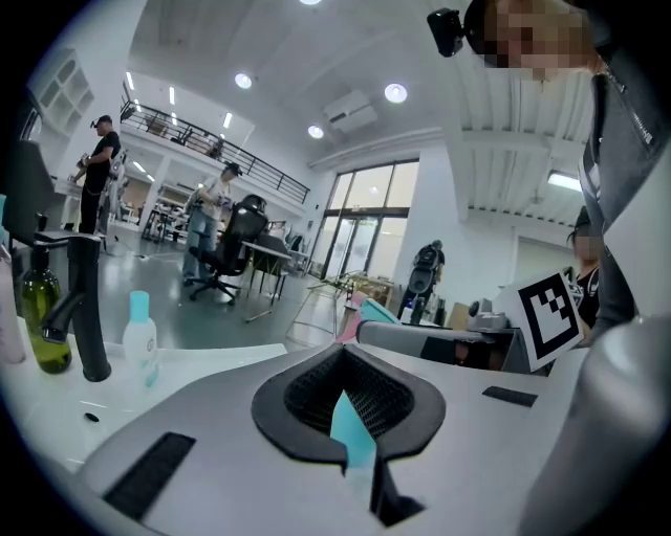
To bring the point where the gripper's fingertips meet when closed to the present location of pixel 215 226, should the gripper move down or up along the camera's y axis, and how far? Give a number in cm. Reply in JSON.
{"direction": "up", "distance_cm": 56.0}

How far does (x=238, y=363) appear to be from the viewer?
0.229 m

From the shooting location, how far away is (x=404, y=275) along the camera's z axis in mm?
3299

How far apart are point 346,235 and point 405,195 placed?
210.6cm

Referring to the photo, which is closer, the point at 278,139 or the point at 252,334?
the point at 252,334

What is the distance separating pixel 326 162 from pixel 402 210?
146.90 inches

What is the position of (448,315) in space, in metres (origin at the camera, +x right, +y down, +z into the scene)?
(2.055, 0.927, 2.600)

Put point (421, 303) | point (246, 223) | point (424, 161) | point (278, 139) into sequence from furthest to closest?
point (278, 139) → point (424, 161) → point (246, 223) → point (421, 303)

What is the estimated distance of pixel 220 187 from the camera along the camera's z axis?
1513 mm

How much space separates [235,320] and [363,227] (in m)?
4.170

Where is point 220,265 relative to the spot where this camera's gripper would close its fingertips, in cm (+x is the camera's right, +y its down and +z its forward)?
(-116.4, -6.9, 122.4)

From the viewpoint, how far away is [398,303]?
10.293 feet

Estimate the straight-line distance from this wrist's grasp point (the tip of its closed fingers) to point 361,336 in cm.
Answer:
2.8

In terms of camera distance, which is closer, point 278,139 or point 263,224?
point 263,224

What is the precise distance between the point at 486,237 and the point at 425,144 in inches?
117.98

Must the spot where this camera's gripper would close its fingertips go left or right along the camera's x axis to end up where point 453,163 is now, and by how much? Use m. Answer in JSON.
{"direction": "right", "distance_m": 1.400}

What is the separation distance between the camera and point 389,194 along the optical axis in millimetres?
4276

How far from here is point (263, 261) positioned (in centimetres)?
157.8

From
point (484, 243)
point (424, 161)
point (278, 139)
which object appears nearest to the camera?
point (484, 243)

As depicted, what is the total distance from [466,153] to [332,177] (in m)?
5.241

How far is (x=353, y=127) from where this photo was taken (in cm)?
388.1

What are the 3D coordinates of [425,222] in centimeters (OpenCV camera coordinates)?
(188.8, -98.7, 319.7)

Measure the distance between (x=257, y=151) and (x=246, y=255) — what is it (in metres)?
5.436

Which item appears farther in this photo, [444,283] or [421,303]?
[444,283]

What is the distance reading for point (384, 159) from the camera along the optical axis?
437.8 centimetres

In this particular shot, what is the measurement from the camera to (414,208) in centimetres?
338.8

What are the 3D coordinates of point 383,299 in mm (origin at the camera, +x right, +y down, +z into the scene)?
(910, 693, 3216)
